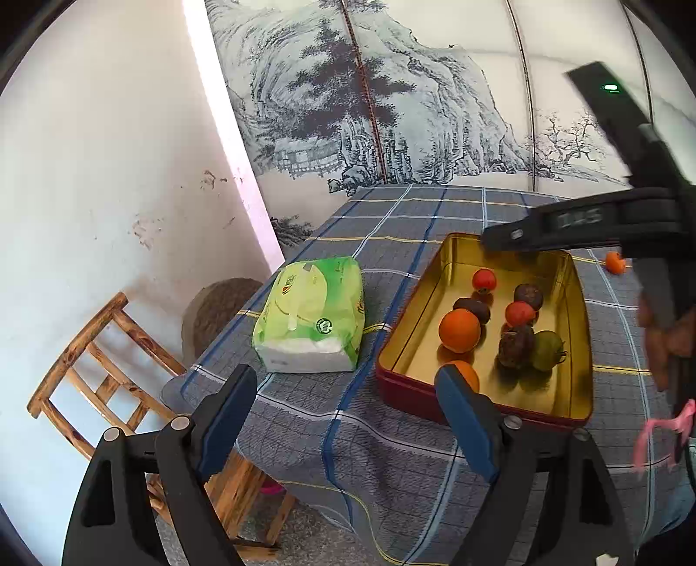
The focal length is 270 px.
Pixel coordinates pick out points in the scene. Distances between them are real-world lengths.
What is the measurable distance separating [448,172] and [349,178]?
0.330m

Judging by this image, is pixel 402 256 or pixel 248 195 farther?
pixel 248 195

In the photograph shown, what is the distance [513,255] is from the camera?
0.995 feet

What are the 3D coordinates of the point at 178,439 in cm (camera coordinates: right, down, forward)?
(-5.0, 4.3, 6.0)

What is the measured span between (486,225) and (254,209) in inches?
35.33

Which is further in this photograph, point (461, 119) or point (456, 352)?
point (461, 119)

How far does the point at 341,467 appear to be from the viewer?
176 mm

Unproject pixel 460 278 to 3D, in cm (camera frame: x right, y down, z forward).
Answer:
(15.1, -2.3, 33.4)

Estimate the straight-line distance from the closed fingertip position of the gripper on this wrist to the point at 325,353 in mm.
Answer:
111

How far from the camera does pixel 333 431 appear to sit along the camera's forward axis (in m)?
0.189

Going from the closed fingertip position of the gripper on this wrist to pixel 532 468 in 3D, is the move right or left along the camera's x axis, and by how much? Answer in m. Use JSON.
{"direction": "right", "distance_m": 0.050}

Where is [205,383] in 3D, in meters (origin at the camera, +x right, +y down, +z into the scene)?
(-0.167, 0.104, 0.276)

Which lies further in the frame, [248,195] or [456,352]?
[248,195]

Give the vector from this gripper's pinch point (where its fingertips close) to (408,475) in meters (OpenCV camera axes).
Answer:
(0.047, 0.100, 0.034)

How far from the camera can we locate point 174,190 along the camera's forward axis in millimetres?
707

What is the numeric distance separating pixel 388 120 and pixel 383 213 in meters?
0.369

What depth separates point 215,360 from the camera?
0.303 meters

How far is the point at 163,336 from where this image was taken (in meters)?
0.719

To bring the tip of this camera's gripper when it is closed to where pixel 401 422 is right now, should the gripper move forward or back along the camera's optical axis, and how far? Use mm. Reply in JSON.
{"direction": "forward", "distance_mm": 73}

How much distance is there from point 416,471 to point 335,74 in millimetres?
924

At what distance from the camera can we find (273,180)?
92.3 cm

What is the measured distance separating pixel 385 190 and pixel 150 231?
28.52 inches

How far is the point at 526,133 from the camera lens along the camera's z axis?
55.7 cm

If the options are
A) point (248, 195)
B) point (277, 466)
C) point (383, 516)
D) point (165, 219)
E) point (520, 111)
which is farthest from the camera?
point (248, 195)

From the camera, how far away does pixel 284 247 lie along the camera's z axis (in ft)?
3.682

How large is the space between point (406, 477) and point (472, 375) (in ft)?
0.308

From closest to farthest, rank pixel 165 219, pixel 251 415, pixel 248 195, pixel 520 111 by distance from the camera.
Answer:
pixel 251 415
pixel 520 111
pixel 165 219
pixel 248 195
